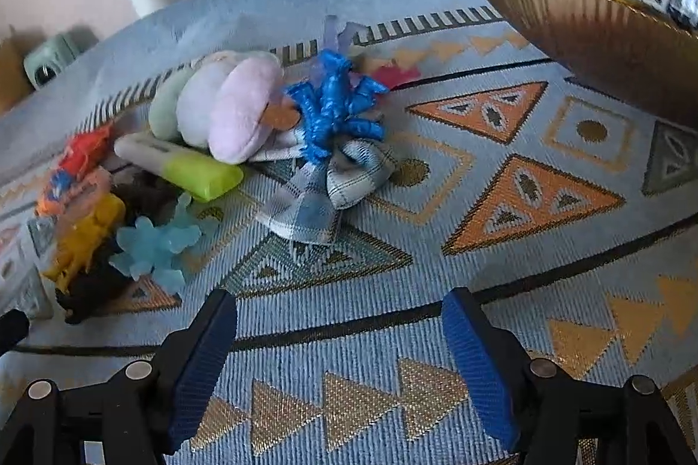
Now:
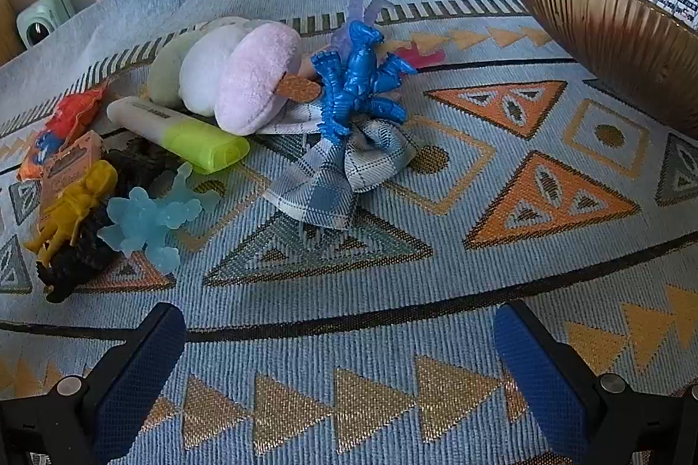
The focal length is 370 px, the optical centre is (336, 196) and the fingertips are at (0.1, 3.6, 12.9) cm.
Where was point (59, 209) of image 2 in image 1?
[74, 240]
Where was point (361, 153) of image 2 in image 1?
[341, 172]
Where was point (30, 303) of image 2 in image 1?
[52, 328]
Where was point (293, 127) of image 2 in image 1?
[281, 152]
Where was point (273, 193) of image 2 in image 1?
[264, 215]
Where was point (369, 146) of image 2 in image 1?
[350, 165]
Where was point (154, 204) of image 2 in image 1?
[158, 232]
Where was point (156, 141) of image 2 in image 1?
[158, 174]
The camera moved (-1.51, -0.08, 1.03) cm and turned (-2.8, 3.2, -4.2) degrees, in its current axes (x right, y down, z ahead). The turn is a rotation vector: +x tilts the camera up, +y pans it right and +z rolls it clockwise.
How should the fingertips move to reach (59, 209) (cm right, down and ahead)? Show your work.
In image 1: (74, 240)
Lens distortion: large, but it has little effect on this depth
Without the rotation = (74, 240) rotated by (2.8, -3.2, 4.2) degrees = (41, 202)
Shift in x = 41 − 59 = -18 px
Pixels from centre = 41 − 336 = -295 px
Depth = (focal length × move right − pixels from centre × move ahead) ÷ shift = (370 × (-1.51) − (-295) × 1.03) ÷ (-18) = (-558.7 − (-303.85)) ÷ (-18) = -254.85 ÷ (-18) = 14.2 cm
Right of the camera ≈ -13.4 cm
Down from the camera ≈ 0.6 cm
Offset = (right, down, depth) − fingertips = (-13.4, 0.6, 14.2) − (0.1, 3.6, 12.9) = (-13.5, -3.0, 1.3) cm
Between the fingers? no
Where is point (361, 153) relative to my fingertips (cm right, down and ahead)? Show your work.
In image 1: (341, 172)
Lens distortion: small
Without the rotation = (341, 172) rotated by (2.8, -3.2, 4.2) degrees = (323, 153)
Shift in x = 323 − 361 = -38 px
Pixels from centre = 323 − 336 = -13 px
Depth = (focal length × move right − pixels from centre × move ahead) ÷ shift = (370 × (-1.51) − (-13) × 1.03) ÷ (-38) = (-558.7 − (-13.39)) ÷ (-38) = -545.31 ÷ (-38) = 14.4 cm
Right of the camera = (x − centre x) × depth ÷ focal length = (361 − 336) × 14.4 ÷ 370 = 1.0 cm
Down from the camera = (y − centre y) × depth ÷ focal length = (153 − 196) × 14.4 ÷ 370 = -1.7 cm
Offset = (right, down, depth) − fingertips = (1.0, -1.7, 14.4) − (0.1, 3.6, 12.9) = (0.9, -5.3, 1.5) cm
Between the fingers? no
